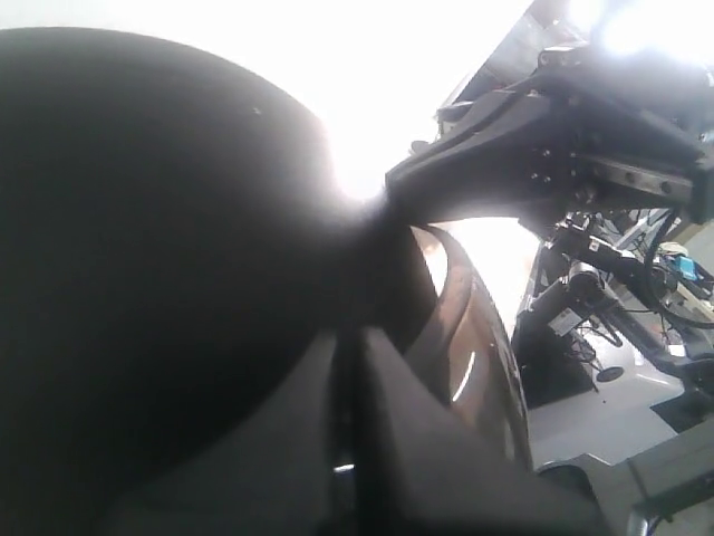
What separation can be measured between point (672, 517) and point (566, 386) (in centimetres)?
85.5

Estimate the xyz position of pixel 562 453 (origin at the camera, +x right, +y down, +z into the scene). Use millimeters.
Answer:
(438, 444, 1167)

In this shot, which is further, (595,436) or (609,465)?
(595,436)

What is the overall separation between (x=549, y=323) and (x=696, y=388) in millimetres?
299

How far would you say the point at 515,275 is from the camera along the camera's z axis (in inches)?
52.78

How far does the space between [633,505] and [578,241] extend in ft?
2.240

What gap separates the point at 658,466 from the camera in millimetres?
498

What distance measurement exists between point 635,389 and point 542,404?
20.4 centimetres

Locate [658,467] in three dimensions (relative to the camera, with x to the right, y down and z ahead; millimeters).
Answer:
(272, 201, 497)

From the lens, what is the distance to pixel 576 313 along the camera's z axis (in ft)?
3.744

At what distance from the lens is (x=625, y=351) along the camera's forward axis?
1275mm

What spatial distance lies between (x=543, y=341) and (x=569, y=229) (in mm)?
283

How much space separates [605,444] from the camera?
114.8 centimetres

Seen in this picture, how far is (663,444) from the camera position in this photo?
51.4cm

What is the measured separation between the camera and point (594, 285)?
1095mm

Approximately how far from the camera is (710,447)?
0.493 m

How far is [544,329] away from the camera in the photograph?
1.202m

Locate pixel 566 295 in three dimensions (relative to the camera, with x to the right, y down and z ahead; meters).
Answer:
(0.435, 0.108, 1.136)

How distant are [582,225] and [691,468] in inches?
26.66
